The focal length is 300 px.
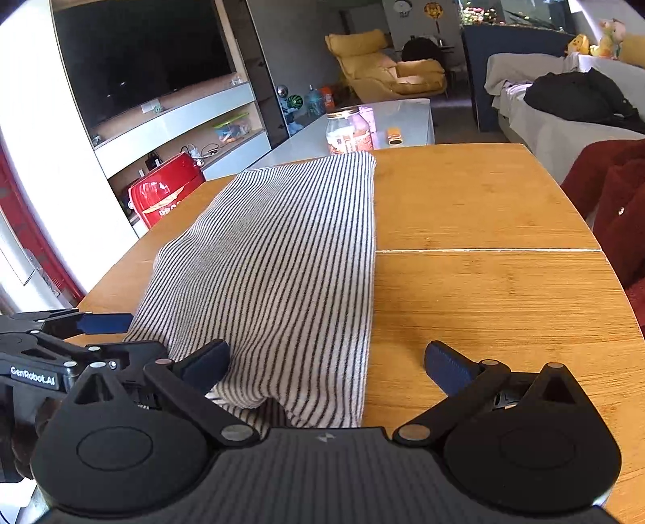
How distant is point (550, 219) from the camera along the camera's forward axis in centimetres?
21.2

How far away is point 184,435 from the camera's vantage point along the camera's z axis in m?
0.05

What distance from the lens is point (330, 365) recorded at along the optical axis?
0.14 m

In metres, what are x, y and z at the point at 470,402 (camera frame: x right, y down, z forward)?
(0.036, 0.032, 0.064)

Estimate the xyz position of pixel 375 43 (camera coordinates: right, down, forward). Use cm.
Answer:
(44.3, -212.9, 214.6)

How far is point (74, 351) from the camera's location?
0.11 metres

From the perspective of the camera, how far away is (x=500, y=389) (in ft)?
0.23

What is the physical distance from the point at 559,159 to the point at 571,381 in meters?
1.02

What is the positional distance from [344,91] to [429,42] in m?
2.38

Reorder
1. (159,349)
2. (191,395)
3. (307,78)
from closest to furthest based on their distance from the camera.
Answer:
(191,395), (159,349), (307,78)

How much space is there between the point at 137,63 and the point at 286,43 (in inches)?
99.03

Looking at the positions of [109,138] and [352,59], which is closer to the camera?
[109,138]

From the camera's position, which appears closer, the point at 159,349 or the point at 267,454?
the point at 267,454

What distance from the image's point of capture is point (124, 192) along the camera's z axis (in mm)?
1632

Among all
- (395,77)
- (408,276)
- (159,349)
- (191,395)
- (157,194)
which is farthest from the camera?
(395,77)

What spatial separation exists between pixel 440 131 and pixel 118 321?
2.50 metres

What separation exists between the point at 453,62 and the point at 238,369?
200.14 inches

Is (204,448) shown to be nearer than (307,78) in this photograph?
Yes

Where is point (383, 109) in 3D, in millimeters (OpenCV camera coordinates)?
(274, -798, 1284)

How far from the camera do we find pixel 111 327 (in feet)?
0.72

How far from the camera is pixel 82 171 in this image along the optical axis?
3.823 feet

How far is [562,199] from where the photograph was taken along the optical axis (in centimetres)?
23.0

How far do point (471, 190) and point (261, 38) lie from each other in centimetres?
371.8
